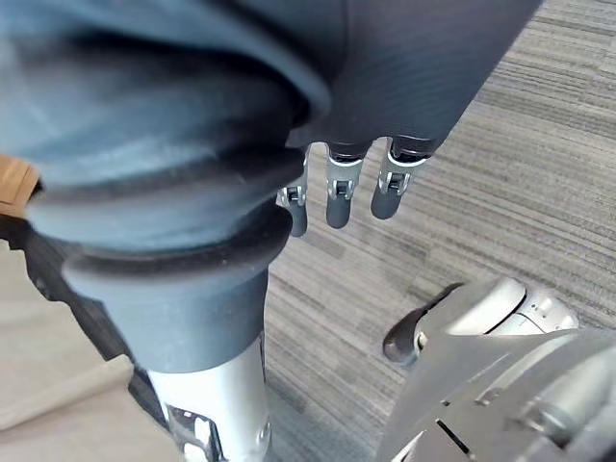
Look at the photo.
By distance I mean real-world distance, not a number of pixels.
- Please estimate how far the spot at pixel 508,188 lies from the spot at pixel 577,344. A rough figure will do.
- Around 0.51 meters, point to point.
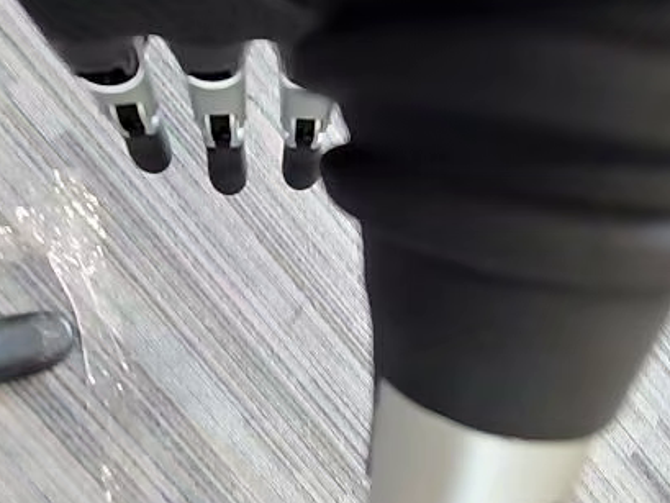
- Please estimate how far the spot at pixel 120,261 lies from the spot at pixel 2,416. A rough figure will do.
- Around 0.20 meters, point to point.
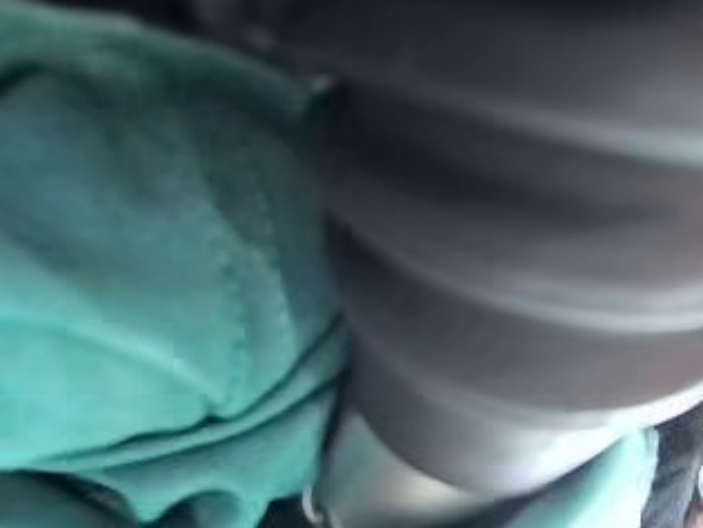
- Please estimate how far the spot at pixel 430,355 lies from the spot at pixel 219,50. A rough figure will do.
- Around 0.04 meters, point to point.
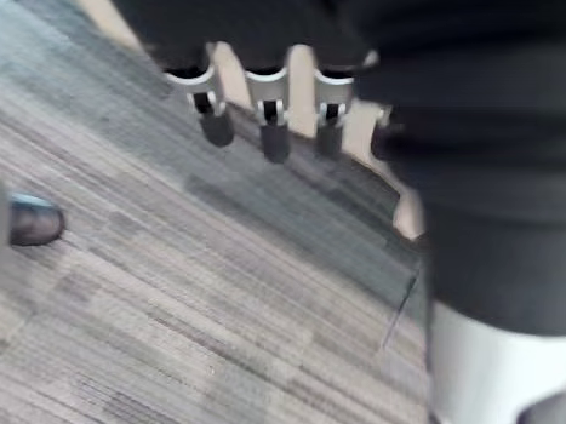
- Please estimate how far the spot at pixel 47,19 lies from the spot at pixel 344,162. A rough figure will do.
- Around 0.48 meters, point to point.
